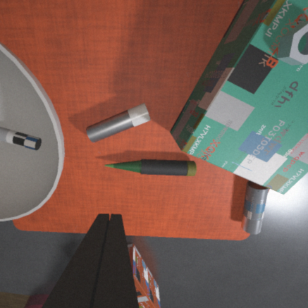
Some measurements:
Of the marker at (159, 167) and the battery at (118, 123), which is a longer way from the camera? the marker
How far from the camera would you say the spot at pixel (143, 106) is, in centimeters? 16.5 centimeters
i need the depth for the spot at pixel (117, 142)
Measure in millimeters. 192 millimeters
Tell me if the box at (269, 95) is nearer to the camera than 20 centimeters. yes
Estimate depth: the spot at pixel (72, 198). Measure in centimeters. 21.6 centimeters
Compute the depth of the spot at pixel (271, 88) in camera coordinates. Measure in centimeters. 13.3 centimeters
